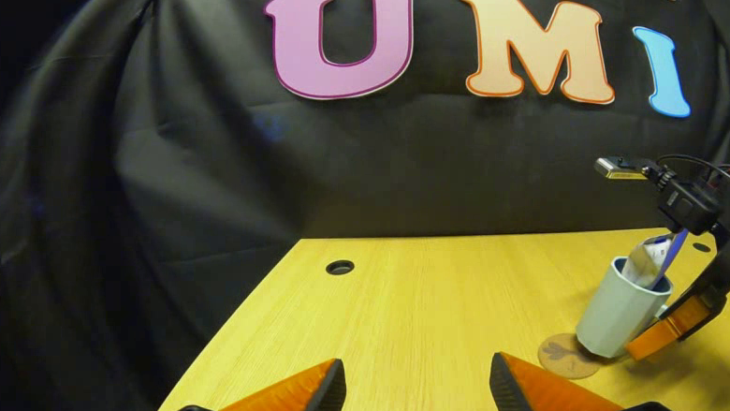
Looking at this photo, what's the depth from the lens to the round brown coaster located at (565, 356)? About 24.7cm.
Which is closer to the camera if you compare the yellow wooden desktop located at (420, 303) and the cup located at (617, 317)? The cup.
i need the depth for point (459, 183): About 57.4cm.
